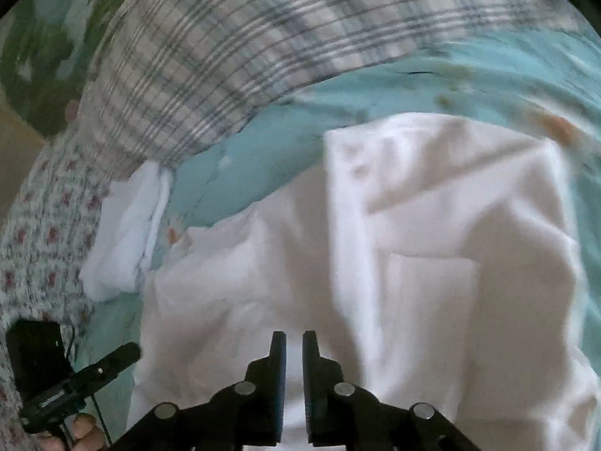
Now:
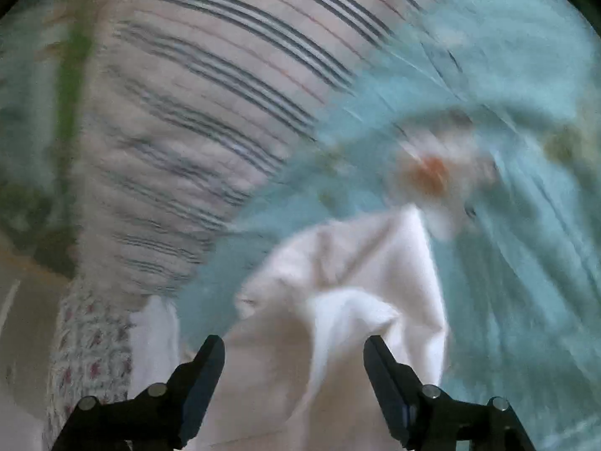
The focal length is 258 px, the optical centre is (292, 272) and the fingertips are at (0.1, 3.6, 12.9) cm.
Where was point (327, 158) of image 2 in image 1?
[453, 73]
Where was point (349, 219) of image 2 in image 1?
[482, 123]
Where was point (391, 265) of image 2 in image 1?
[531, 171]
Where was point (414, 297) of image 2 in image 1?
[552, 203]
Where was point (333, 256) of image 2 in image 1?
[466, 144]
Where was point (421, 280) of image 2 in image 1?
[557, 193]
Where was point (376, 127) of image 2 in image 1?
[511, 75]
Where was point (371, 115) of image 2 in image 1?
[506, 65]
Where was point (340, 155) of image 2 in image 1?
[468, 75]
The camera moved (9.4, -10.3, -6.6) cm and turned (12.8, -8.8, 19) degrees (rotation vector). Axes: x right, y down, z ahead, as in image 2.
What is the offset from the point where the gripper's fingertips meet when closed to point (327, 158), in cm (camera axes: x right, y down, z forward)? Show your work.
Match in image 1: (453, 73)
Lens distortion: too large to triangulate
Estimated depth ≈ 27.0 cm
Right of the camera ≈ 4.0 cm
Down from the camera ≈ -12.8 cm
From the fingertips = (right, down, depth) − fingertips = (4.0, -12.8, 27.0) − (0.1, 3.6, 12.9) = (3.9, -16.4, 14.1) cm
Is that point where the fingertips would close? no
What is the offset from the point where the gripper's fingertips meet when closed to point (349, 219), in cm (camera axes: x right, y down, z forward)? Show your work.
Match in image 1: (482, 123)
Lens distortion: too large to triangulate
Estimated depth ≈ 24.1 cm
Right of the camera ≈ 5.5 cm
Down from the camera ≈ -5.1 cm
From the fingertips = (right, down, depth) − fingertips = (5.5, -5.1, 24.1) − (0.1, 3.6, 12.9) = (5.4, -8.7, 11.2) cm
Is that point where the fingertips would close? no
